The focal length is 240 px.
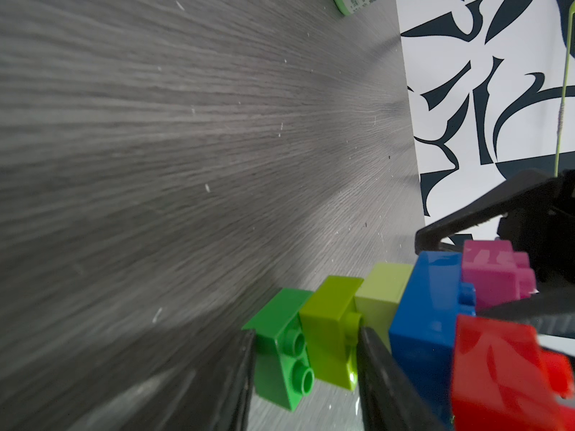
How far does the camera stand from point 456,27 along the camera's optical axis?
487mm

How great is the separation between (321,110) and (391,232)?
0.19 meters

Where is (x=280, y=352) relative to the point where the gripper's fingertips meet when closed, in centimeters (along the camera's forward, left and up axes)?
(-1.8, 0.6, 0.6)

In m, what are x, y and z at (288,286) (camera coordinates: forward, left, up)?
(0.111, -0.001, -0.030)

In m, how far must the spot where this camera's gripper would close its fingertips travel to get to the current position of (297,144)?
0.09

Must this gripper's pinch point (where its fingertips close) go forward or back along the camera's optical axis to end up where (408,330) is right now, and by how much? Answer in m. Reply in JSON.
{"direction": "back", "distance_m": 0.024}

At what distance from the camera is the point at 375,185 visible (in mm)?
234

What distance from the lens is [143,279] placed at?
0.06 m

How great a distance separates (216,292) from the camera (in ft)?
0.26

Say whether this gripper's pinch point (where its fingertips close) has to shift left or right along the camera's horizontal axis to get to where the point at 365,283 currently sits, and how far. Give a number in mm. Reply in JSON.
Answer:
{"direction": "right", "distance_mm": 27}

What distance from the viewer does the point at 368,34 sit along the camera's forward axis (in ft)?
0.82

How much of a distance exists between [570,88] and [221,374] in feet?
2.33

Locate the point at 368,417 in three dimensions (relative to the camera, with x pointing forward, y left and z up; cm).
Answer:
(6.8, -2.3, -5.3)

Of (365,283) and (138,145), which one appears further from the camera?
(365,283)

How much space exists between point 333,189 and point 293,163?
4.5cm

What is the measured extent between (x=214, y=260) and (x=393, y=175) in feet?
0.99

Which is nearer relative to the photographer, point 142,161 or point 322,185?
point 142,161

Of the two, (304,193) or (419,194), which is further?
(419,194)

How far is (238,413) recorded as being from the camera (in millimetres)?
69

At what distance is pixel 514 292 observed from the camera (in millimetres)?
91

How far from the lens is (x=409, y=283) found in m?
0.09

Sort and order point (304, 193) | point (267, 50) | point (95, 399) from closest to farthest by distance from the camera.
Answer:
point (95, 399) → point (267, 50) → point (304, 193)

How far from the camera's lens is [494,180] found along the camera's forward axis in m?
0.53

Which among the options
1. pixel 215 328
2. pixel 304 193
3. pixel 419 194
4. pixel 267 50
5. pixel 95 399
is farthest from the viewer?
pixel 419 194

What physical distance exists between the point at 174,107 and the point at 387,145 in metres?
0.28

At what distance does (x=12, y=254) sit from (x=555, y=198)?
0.21 m

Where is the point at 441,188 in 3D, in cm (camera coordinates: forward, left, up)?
(58.4, -38.8, 6.4)
